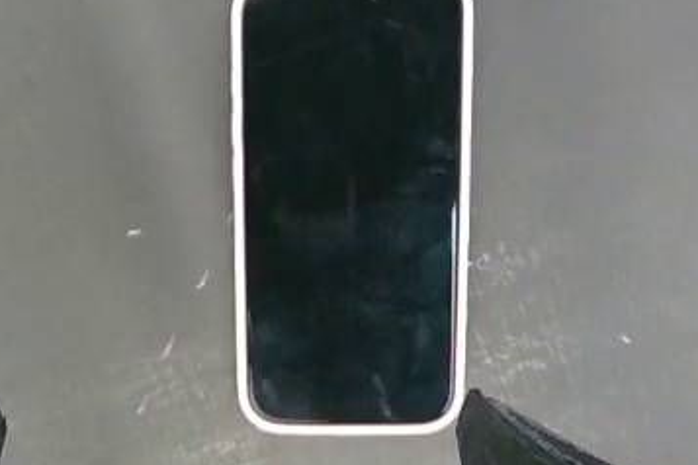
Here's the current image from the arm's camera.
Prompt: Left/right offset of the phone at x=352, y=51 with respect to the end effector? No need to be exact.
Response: Measured sideways from the fingers, the position of the phone at x=352, y=51 is 4 centimetres right.

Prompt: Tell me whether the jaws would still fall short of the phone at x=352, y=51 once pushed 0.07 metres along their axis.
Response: Yep

